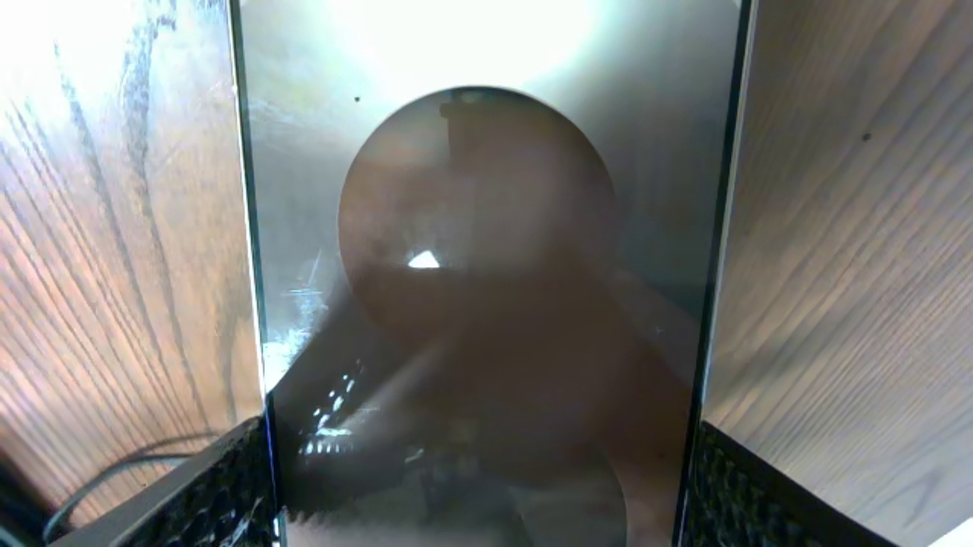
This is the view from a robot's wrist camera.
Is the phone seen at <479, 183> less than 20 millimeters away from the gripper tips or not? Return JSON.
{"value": false}
